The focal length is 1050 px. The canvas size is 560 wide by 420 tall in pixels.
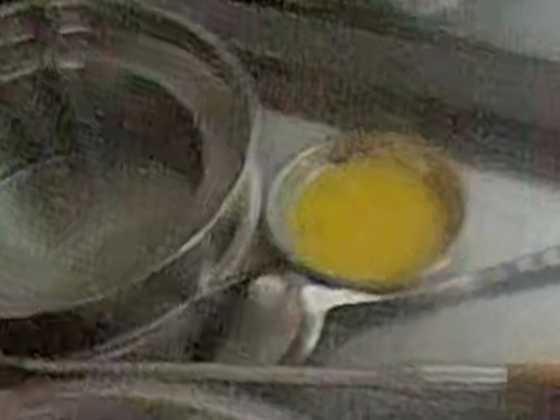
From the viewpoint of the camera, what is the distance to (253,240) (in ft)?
2.413

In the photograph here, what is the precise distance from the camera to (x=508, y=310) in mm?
737

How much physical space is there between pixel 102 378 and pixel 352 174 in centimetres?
25.3

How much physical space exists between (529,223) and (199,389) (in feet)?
0.989

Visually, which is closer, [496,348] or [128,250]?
[496,348]

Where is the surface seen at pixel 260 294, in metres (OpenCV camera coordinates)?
(-0.014, 0.059, 0.733)

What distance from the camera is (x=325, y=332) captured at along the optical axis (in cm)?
72.8

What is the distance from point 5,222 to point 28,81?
11.6 cm

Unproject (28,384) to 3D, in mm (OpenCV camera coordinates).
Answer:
(-148, 103, 618)

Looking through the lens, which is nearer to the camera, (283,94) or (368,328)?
(368,328)

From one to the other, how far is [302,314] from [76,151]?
25.7 centimetres

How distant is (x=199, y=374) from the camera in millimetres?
644

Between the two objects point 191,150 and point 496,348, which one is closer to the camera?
point 496,348

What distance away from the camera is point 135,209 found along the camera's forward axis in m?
0.885

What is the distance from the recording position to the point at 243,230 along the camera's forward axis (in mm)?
734

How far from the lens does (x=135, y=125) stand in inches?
34.17

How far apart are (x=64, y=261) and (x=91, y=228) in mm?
35

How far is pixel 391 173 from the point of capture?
78.5 centimetres

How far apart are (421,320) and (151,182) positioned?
0.277m

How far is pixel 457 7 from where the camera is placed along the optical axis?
0.848 meters

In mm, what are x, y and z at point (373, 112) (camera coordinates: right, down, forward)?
(79, -82, 886)
